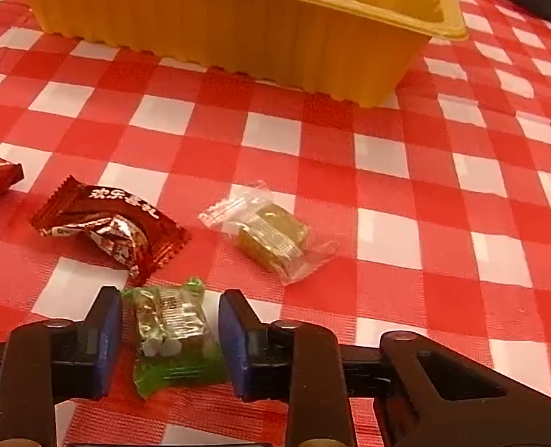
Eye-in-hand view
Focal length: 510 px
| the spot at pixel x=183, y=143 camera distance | 9.4 inches. |
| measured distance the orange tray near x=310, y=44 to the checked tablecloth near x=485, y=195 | 4.6 inches. |
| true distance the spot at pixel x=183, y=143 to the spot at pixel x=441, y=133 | 5.6 inches. |
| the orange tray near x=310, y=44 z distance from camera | 9.9 inches. |
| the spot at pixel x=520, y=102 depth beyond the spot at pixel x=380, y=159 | 2.6 inches. |
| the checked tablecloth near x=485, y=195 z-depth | 9.7 inches. |
